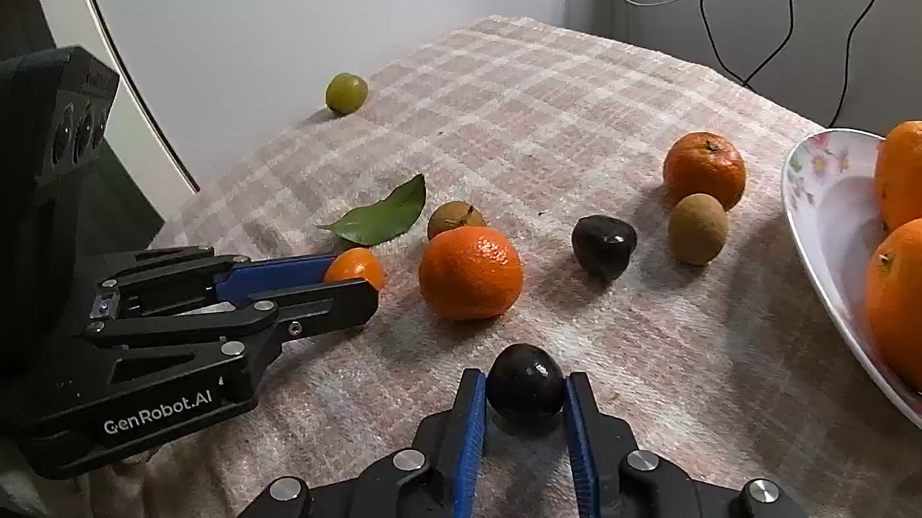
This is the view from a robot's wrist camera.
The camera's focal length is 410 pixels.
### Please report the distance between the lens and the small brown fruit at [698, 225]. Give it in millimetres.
about 147 mm

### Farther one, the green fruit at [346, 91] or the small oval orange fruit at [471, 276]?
the green fruit

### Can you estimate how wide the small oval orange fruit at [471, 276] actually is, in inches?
about 1.5 in

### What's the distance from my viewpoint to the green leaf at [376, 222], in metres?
about 0.190 m

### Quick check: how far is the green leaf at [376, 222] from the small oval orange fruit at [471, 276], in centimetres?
about 8.2 cm

